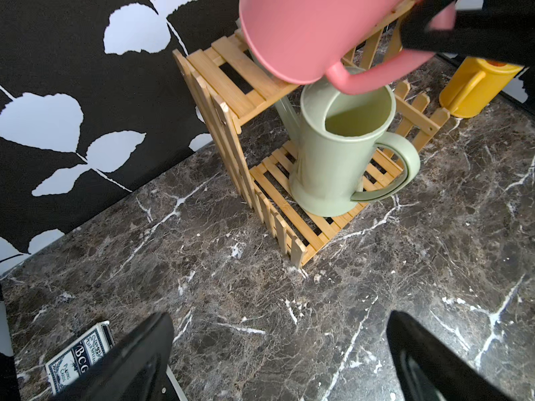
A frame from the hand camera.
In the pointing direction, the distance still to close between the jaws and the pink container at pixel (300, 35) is 4.3 inches.
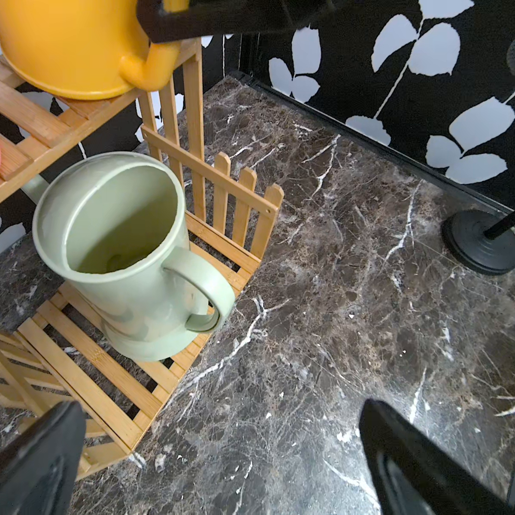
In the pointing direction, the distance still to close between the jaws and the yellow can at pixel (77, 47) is 4.6 inches.
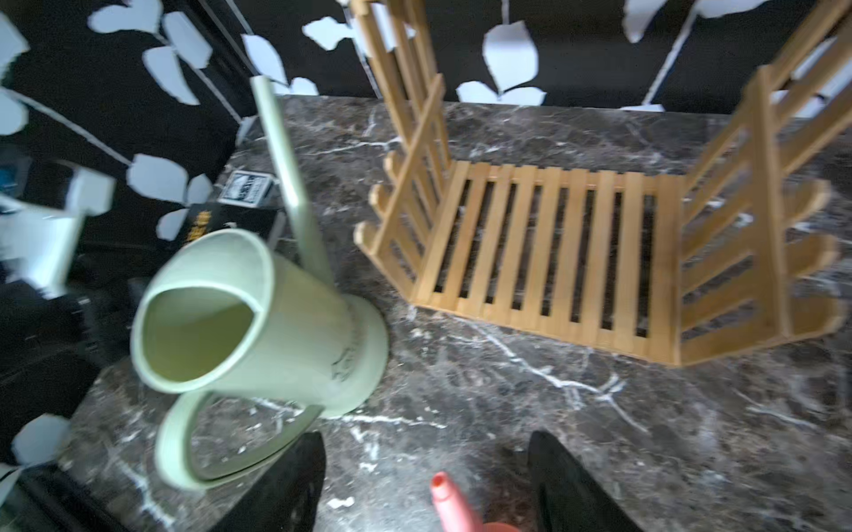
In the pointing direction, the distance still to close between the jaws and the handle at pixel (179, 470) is 1.7 inches.
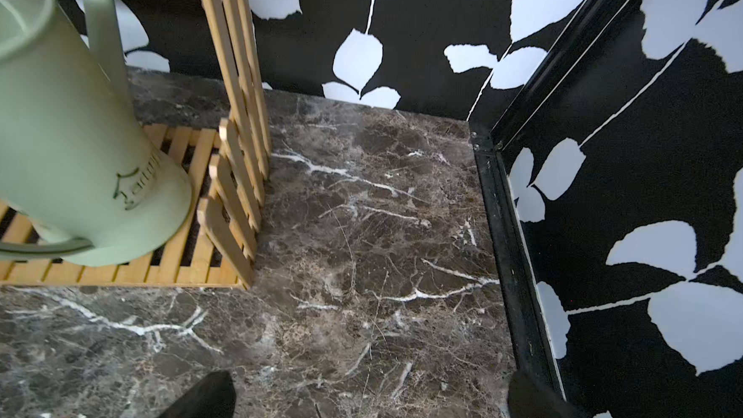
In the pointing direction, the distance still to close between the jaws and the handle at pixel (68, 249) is 5.6 inches.
